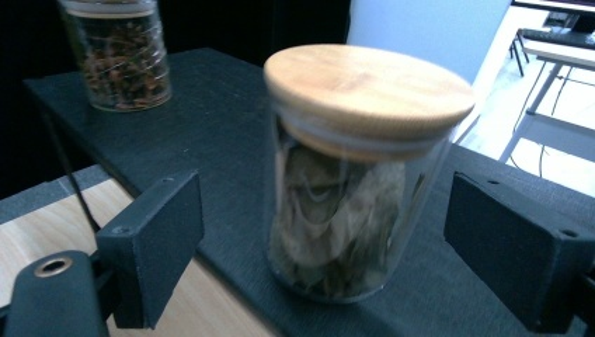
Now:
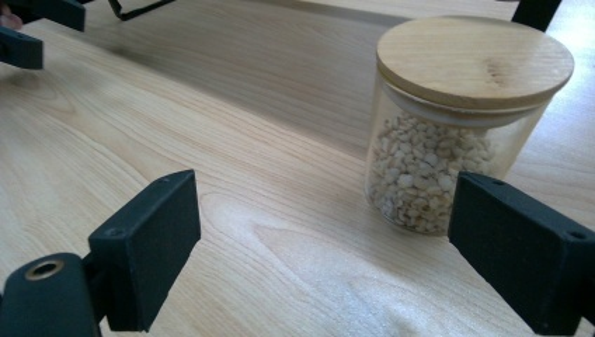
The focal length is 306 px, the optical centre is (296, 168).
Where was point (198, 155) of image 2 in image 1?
out of view
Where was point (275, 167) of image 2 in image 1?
out of view
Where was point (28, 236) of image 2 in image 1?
out of view
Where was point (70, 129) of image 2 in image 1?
out of view
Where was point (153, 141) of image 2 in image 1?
out of view
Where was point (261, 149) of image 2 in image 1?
out of view
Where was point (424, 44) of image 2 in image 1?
out of view
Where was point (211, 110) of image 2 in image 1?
out of view
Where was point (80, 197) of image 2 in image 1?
out of view
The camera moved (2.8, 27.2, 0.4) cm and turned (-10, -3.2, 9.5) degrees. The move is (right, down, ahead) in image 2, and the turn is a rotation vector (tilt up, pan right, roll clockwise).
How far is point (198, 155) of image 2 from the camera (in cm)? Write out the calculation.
In image 1: out of view, so can't triangulate
Depth by eye ~ 21.1 cm
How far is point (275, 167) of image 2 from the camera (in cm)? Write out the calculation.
In image 1: out of view, so can't triangulate
Depth by eye ~ 19.6 cm
